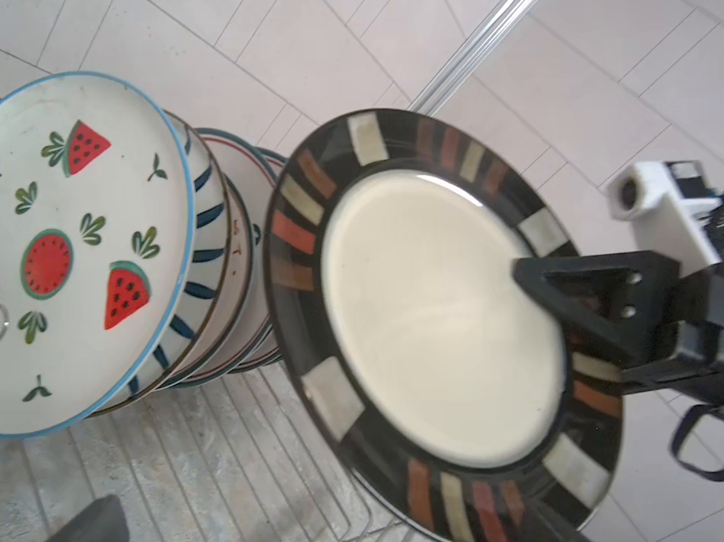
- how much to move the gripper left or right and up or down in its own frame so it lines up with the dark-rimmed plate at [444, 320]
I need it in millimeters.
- 71 millimeters to the right, 36 millimeters down.
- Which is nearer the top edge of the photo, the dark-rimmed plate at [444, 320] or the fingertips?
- The dark-rimmed plate at [444, 320].
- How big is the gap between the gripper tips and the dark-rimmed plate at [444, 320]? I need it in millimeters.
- Approximately 157 millimeters.
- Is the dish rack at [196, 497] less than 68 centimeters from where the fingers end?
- Yes.
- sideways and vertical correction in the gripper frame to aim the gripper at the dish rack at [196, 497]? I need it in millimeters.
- 97 millimeters to the left, 213 millimeters down.
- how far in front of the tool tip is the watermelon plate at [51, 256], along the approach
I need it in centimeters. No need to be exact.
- Approximately 18 centimeters.
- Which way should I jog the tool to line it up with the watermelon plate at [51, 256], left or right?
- Left.
